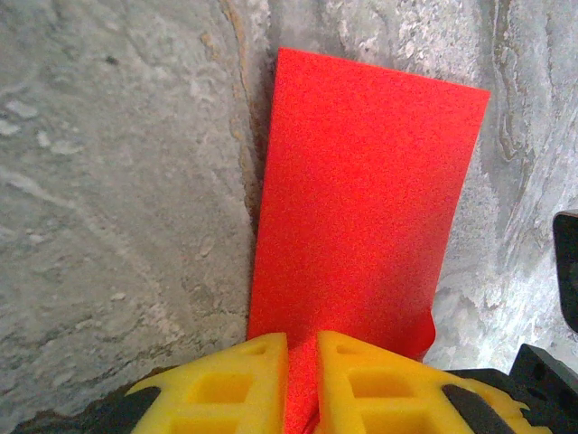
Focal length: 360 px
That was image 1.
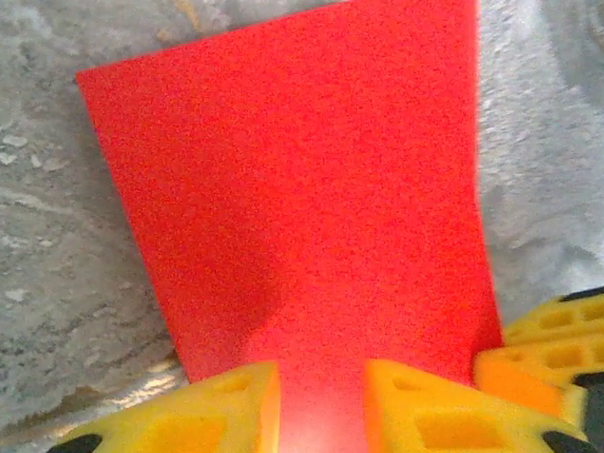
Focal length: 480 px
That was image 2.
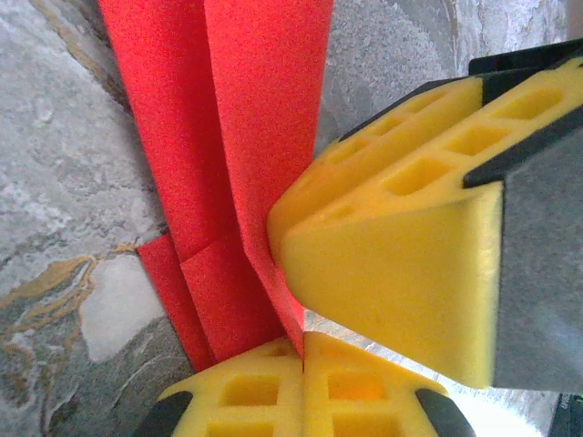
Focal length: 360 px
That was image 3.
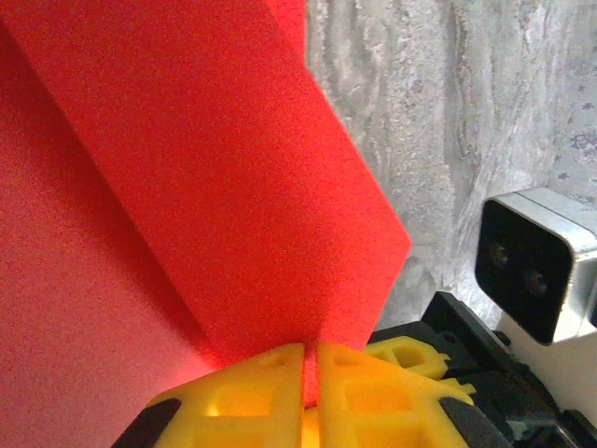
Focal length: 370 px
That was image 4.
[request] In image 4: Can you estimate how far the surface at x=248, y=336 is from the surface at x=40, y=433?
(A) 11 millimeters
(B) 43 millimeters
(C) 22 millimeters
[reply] B
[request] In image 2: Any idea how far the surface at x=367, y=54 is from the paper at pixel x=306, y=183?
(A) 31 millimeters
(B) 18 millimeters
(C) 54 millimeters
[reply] A
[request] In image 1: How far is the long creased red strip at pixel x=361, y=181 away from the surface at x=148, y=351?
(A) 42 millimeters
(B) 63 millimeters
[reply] B
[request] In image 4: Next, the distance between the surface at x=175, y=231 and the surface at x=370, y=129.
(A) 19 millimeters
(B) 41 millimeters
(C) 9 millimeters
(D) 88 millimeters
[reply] D
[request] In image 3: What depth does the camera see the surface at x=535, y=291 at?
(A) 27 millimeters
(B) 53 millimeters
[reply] B
